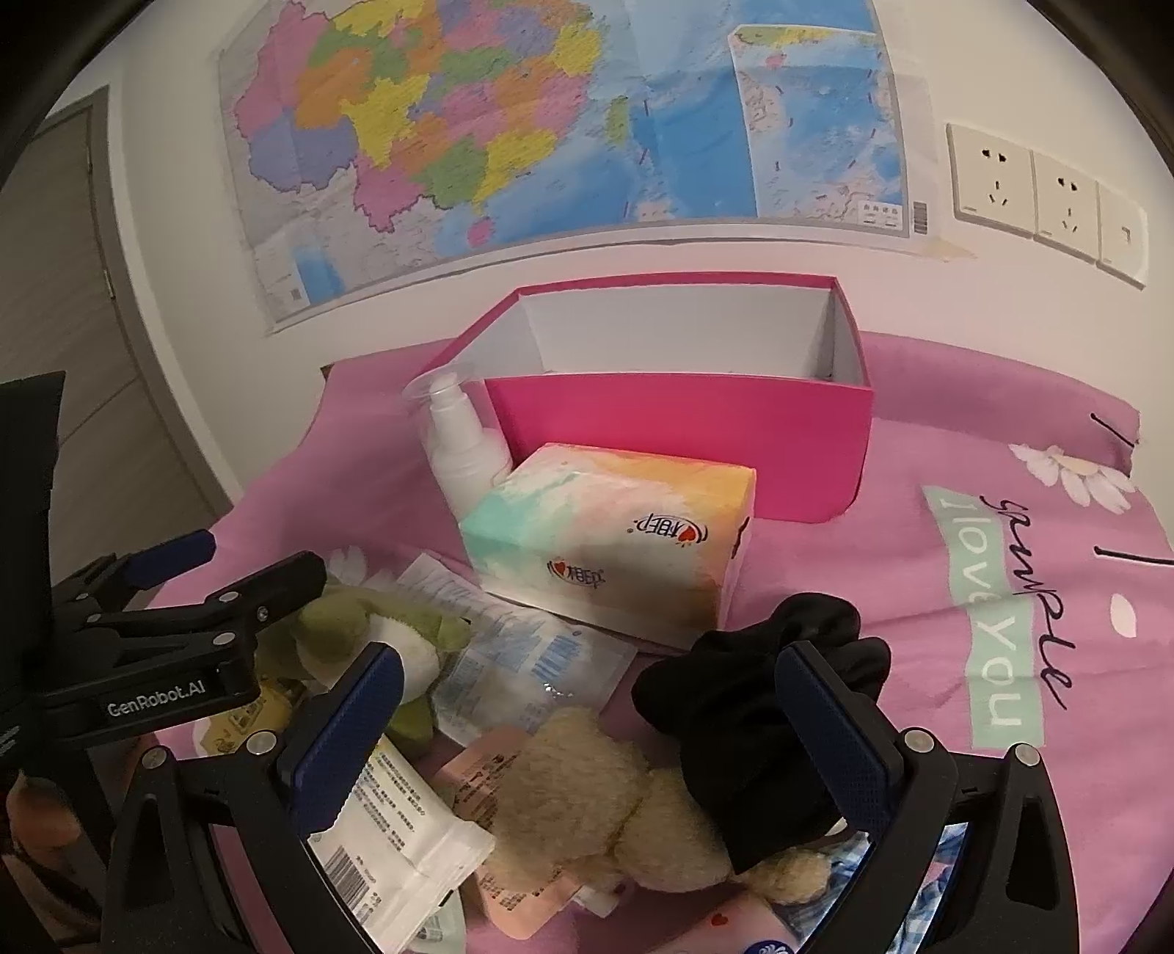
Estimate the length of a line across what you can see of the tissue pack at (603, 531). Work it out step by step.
Actual size ≈ 8.8 cm
Endpoints: (582, 620), (624, 451)
Size in the image = √((624 − 582)² + (620 − 451)²) = 174 px
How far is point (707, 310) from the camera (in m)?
0.338
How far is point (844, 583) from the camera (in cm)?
20.7
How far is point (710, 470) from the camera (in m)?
0.216
